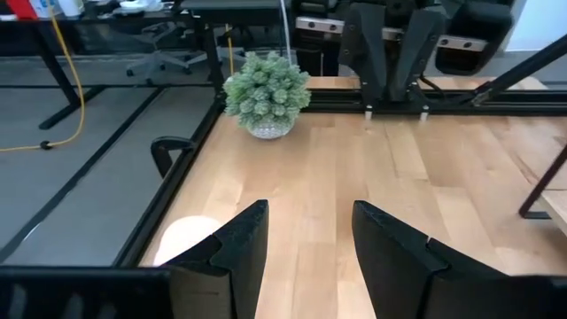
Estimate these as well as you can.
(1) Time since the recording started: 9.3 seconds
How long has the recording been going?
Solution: 9.3 seconds
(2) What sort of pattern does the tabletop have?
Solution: It is made of wooden strips in slightly different light brown shades.
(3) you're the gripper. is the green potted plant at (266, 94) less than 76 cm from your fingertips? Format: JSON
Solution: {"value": true}
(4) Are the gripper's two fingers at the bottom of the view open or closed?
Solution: Open, with a gap between them
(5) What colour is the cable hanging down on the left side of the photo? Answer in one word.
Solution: Yellow
